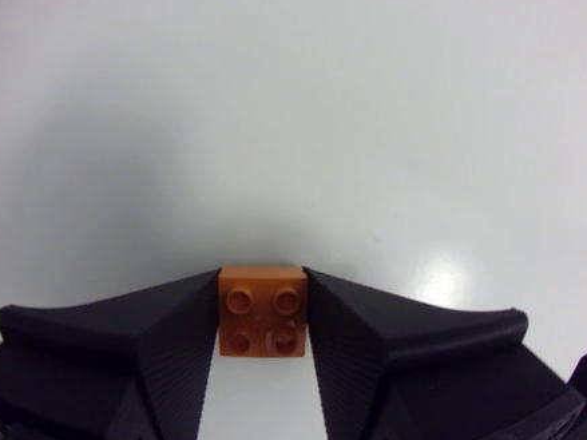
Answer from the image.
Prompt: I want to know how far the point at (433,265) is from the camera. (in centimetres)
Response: 12.6 cm.

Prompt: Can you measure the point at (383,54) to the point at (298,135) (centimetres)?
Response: 6.4 cm.

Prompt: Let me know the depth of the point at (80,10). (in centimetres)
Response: 13.7 cm.

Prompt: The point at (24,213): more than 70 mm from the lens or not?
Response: Yes.

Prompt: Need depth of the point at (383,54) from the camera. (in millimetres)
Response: 134 mm.

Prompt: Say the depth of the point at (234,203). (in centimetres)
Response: 12.7 cm.

